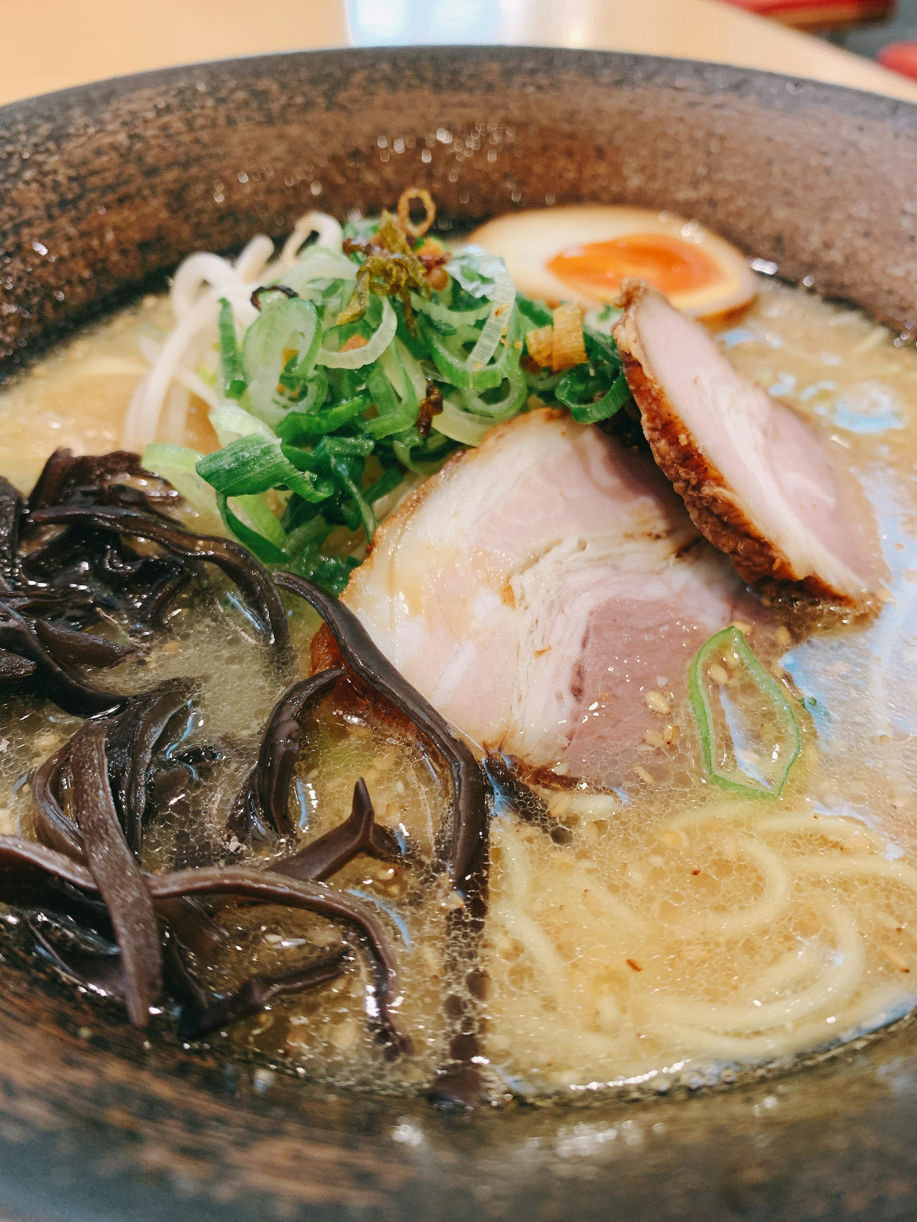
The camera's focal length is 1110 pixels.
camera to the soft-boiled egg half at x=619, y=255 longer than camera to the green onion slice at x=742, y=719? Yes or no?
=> Yes.
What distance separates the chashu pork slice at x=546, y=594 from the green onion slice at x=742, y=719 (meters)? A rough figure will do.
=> 0.03
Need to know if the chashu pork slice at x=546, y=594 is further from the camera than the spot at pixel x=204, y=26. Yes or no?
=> No.
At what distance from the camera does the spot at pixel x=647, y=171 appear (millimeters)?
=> 235
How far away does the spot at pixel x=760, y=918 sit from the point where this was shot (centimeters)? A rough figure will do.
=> 14
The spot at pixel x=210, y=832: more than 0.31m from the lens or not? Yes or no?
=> No.
